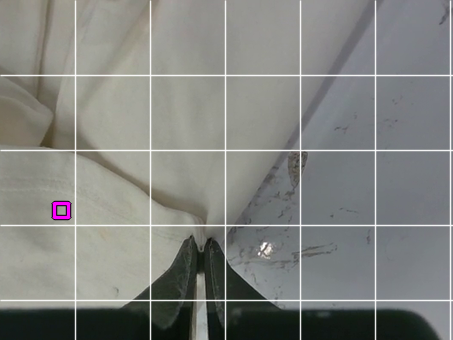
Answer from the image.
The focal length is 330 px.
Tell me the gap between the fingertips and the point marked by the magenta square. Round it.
0.07 m
